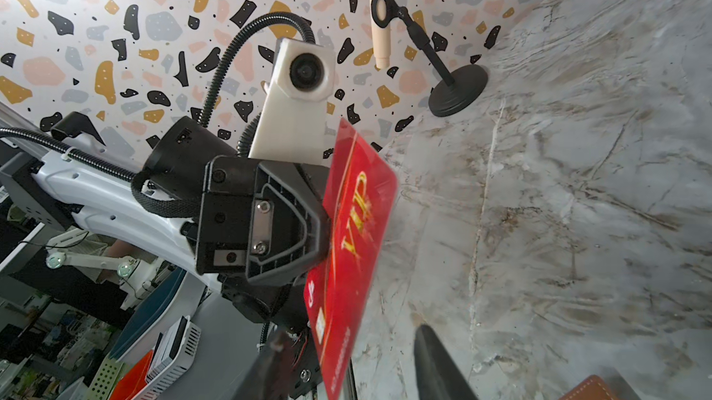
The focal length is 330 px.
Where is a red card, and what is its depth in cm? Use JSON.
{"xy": [360, 193], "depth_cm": 10.5}
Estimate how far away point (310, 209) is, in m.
0.143
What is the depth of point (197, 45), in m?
0.620
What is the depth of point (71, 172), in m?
0.323
